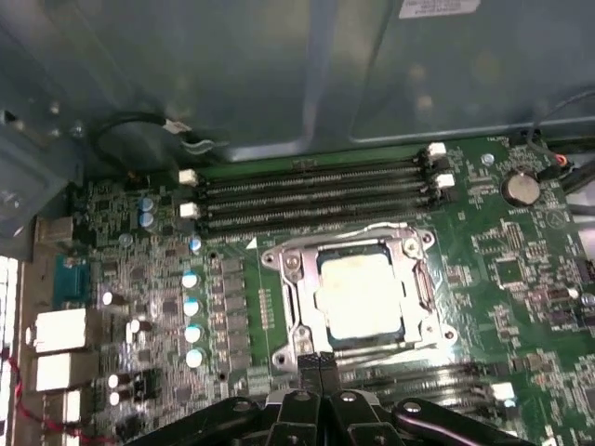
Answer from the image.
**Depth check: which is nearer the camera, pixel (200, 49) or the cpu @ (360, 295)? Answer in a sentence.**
Of the cpu @ (360, 295) and pixel (200, 49), the one nearer the lens is pixel (200, 49).

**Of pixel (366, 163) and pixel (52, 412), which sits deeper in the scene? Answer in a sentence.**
For pixel (366, 163) versus pixel (52, 412), the deeper object is pixel (366, 163).

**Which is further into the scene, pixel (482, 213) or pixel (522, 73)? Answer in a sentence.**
Of pixel (482, 213) and pixel (522, 73), the more distant from the viewpoint is pixel (482, 213).

